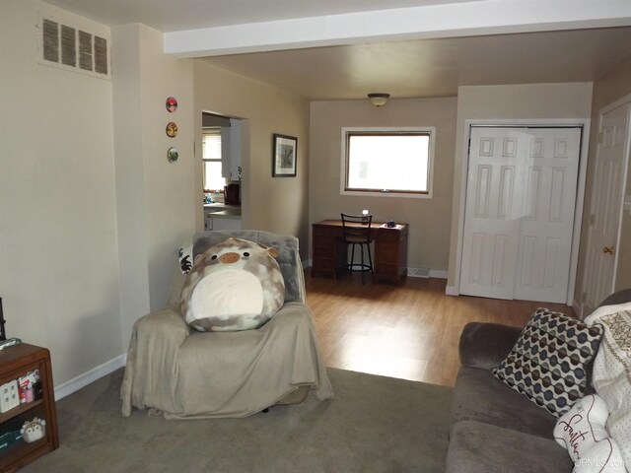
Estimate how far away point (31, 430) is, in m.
2.321
